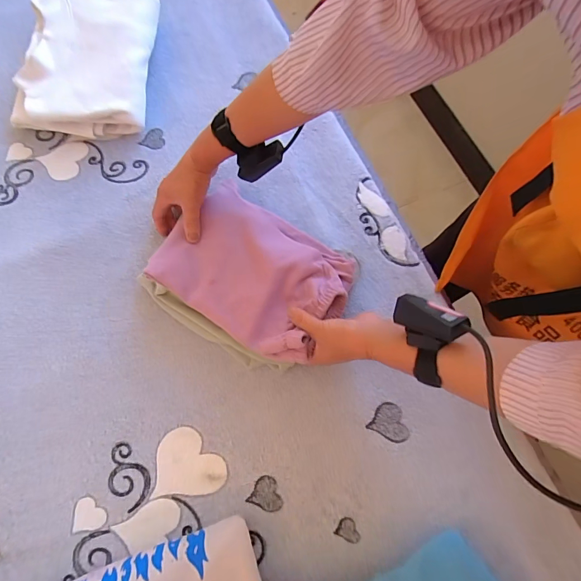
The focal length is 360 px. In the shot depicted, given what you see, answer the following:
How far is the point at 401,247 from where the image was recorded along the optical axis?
0.61 metres

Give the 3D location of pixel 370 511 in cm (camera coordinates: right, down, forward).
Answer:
(10.3, 29.4, 51.2)

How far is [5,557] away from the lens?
0.45 metres

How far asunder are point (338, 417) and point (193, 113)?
57.3 centimetres

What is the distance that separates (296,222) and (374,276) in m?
0.15

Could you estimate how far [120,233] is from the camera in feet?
1.87

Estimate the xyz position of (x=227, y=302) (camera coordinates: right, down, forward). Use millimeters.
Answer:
(-91, 16, 503)

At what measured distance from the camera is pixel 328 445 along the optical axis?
20.93 inches

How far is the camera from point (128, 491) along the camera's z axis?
490 mm

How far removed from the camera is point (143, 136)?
0.62m

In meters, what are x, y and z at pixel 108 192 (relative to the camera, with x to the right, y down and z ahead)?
(-0.315, -0.170, 0.588)

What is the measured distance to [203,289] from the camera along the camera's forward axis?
1.648 feet

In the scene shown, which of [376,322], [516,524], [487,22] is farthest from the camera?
[516,524]

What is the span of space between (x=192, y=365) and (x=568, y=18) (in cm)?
51.8

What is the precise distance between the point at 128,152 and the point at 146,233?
0.17 meters

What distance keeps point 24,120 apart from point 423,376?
0.73m

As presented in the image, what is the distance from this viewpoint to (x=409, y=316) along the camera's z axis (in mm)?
399

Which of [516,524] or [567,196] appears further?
[516,524]

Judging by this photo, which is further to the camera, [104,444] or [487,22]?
[104,444]

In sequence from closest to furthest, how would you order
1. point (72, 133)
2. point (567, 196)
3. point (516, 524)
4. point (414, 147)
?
point (567, 196), point (516, 524), point (72, 133), point (414, 147)

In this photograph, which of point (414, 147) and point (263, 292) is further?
point (414, 147)

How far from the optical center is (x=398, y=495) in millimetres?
518

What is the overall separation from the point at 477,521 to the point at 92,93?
846mm
